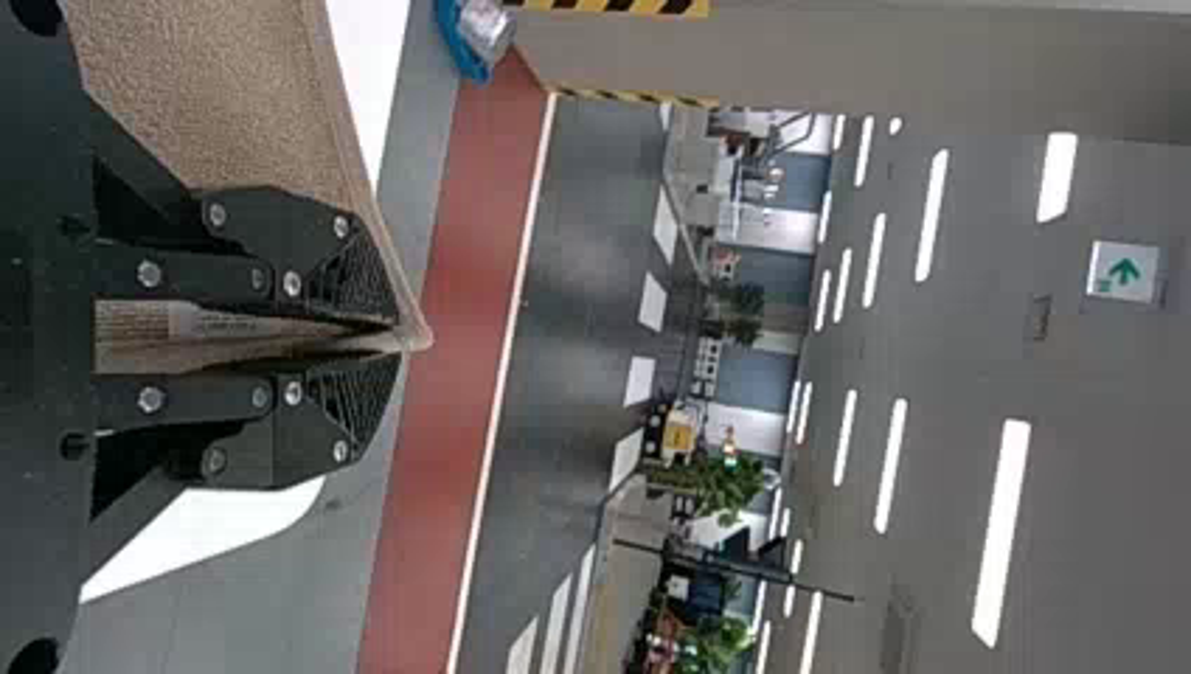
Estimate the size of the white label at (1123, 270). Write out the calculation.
Physical size ≈ 22.7 cm
Opposite edges: (1120, 300), (1126, 244)
Size in pixels = √((1126 − 1120)² + (300 − 244)²) = 56 px
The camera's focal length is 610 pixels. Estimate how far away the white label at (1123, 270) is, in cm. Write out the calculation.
Depth = focal length × physical size / size in pixels = 610 × 22.7 / 56 = 247.3 cm
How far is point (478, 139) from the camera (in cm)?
236.7
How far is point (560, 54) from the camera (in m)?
2.454
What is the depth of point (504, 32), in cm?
198.3
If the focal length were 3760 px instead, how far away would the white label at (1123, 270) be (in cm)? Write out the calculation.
Depth = focal length × physical size / size in pixels = 3760 × 22.7 / 56 = 1524.1 cm
